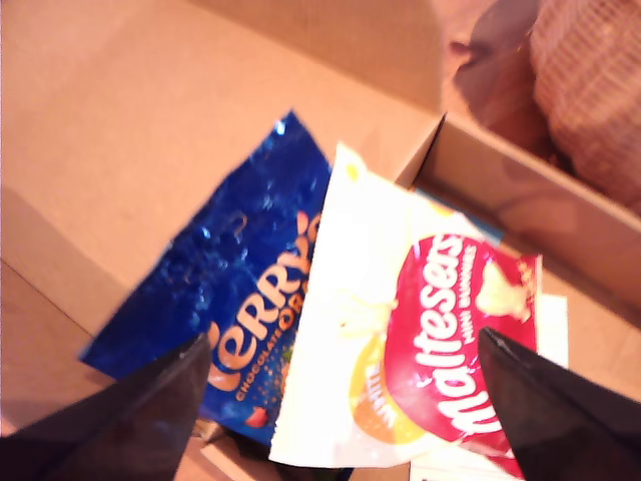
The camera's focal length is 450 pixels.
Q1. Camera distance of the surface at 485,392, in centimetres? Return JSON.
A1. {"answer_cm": 19.4}

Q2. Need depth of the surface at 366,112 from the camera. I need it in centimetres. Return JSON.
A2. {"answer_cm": 23.6}

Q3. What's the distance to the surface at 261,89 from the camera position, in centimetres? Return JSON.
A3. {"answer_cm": 24.1}

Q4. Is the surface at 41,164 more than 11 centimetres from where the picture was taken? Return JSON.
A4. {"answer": true}

